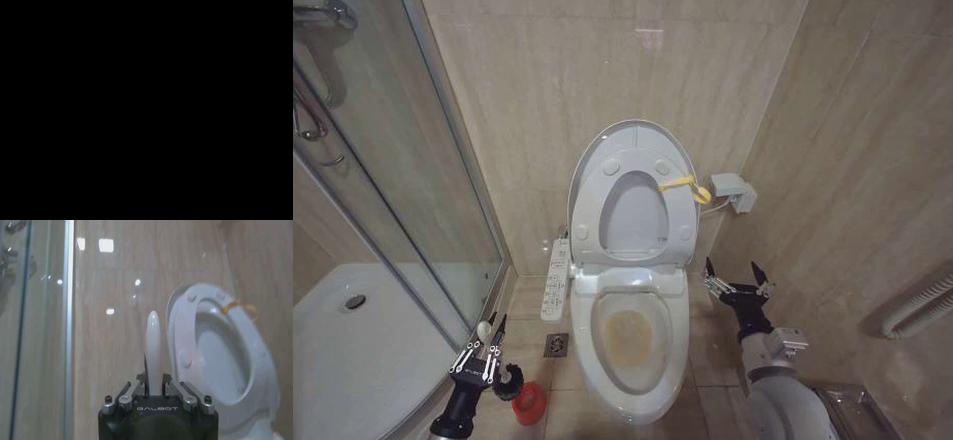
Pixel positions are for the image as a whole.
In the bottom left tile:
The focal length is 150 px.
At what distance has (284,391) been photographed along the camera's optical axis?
0.775m

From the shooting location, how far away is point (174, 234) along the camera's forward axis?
1.059m

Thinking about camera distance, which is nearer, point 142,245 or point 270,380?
point 270,380

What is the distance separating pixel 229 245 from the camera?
1.098 meters

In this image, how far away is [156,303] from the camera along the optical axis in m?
0.904

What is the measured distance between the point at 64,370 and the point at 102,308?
30.1 cm

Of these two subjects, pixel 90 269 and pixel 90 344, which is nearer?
pixel 90 344

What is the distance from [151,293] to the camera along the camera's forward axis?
0.899 m

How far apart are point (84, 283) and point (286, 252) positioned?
106.9 centimetres

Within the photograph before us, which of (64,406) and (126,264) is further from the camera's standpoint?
(126,264)

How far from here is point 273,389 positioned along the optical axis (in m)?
0.521

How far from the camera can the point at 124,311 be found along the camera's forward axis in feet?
2.762

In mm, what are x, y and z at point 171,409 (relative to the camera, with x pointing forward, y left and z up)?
(115, -18, -45)

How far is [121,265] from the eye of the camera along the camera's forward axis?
35.88 inches

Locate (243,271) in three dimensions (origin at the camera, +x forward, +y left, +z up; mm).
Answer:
(991, -639, 307)

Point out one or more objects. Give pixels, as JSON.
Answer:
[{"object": "toilet brush", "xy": [153, 352]}]

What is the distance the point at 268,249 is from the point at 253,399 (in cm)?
70.1

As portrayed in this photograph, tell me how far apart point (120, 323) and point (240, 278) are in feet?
2.770
